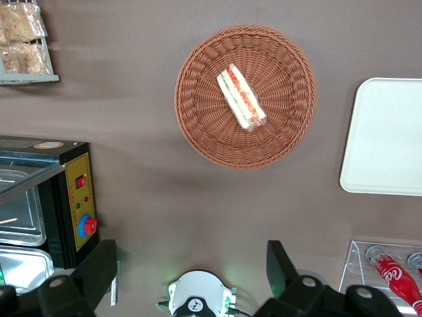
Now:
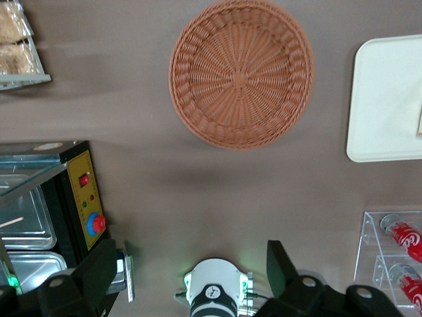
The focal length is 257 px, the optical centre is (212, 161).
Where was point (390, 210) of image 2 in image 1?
[377, 241]
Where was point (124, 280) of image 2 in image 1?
hidden
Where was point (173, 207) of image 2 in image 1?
[165, 216]
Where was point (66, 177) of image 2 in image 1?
[63, 178]
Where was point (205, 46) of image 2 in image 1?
[213, 65]
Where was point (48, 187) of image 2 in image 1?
[44, 186]
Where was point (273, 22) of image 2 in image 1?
[281, 51]
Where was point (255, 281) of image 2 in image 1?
[238, 297]
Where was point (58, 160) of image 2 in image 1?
[57, 160]
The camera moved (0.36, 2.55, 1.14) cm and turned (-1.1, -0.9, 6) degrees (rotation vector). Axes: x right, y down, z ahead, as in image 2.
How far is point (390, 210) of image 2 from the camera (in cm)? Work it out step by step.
In image 1: (377, 241)
Lens distortion: small
Without the rotation = (377, 241) rotated by (1.1, 0.9, -6) degrees = (389, 218)
Disparity in y = 218 − 210 = 8 px, too small to triangulate
Estimated depth ≈ 65.0 cm
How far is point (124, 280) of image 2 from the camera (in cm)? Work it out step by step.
In image 1: hidden, so can't triangulate
Estimated depth ≈ 69.0 cm
